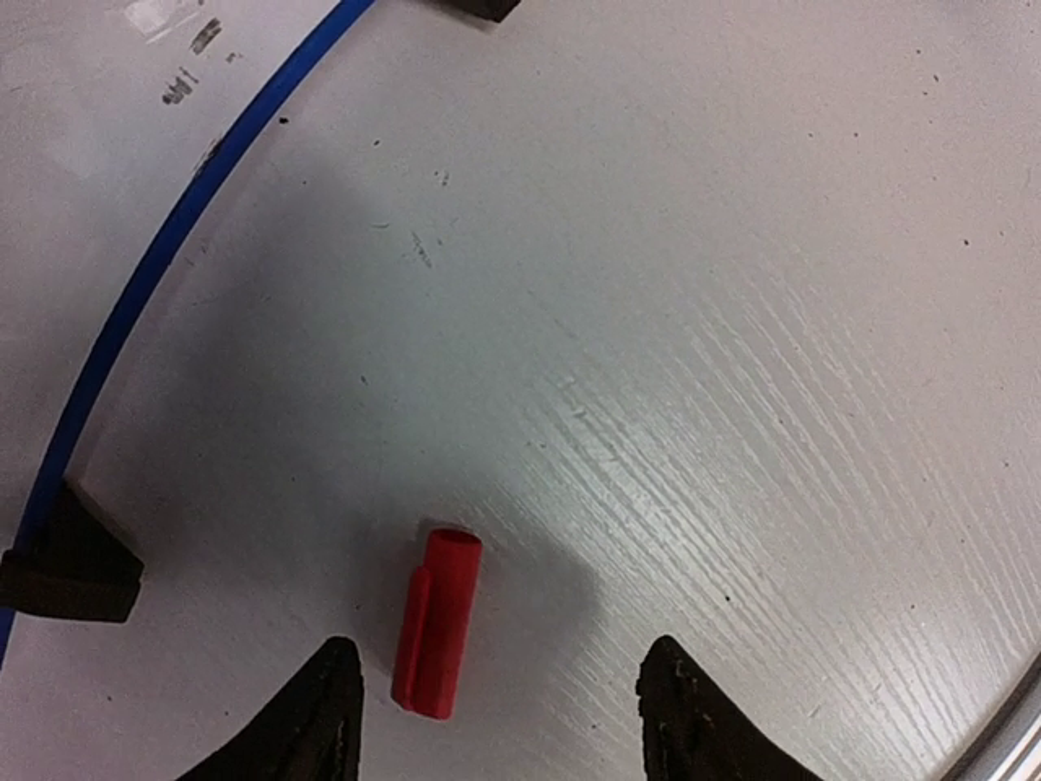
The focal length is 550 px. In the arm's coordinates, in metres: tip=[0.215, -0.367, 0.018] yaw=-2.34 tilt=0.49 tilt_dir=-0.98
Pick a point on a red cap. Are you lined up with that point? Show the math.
Red cap: at (443, 586)
Spot straight below the gripper: (499, 624)
Offset right in the picture ≈ -0.012 m
Offset up in the picture ≈ 0.011 m
Picture right, in the arm's axes = (cos(yaw), sin(yaw)) = (cos(-2.34), sin(-2.34)) = (-0.696, -0.718)
Picture up, in the arm's axes = (-sin(yaw), cos(yaw)) = (0.718, -0.696)
Move = offset right × picture right + offset up × picture up = -0.012 × (-0.696, -0.718) + 0.011 × (0.718, -0.696) = (0.016, 0.001) m
New position = tip + move = (0.215, -0.367) + (0.016, 0.001) = (0.231, -0.366) m
Distance to move = √(0.016² + 0.001²) = 0.016 m
Lined up (within 0.02 m)? 0.016 < 0.02, so yes
